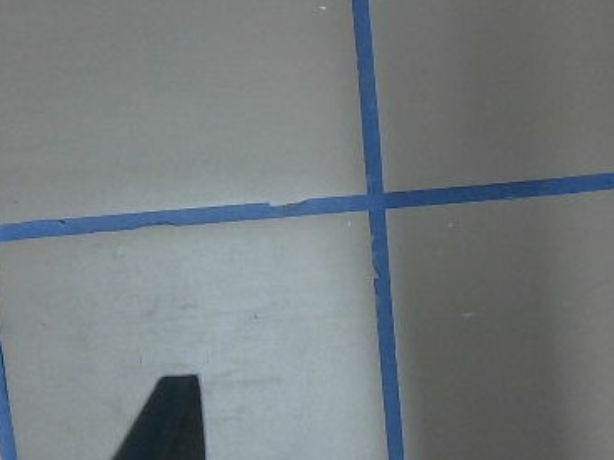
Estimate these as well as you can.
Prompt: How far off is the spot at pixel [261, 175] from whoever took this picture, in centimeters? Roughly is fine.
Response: 47 cm

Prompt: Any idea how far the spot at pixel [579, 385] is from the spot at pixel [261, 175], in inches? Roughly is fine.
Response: 9 in

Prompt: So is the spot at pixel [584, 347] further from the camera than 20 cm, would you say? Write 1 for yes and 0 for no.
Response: 1

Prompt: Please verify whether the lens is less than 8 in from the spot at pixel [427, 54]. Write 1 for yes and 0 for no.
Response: 0

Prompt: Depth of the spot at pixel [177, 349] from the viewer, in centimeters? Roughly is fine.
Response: 49 cm

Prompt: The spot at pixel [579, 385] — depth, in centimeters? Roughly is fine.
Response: 47 cm

